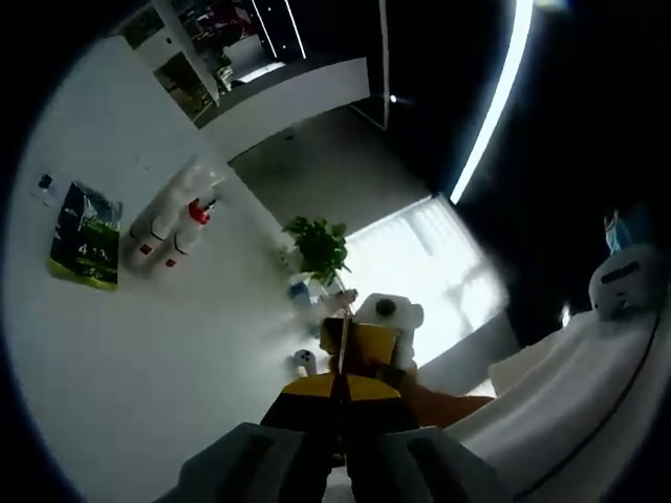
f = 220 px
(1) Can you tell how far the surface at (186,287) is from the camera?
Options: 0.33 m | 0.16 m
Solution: 0.33 m
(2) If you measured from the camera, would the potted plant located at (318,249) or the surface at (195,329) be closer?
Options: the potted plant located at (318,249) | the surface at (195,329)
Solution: the surface at (195,329)
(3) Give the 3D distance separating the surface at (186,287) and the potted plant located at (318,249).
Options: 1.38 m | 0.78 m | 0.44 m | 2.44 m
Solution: 0.78 m
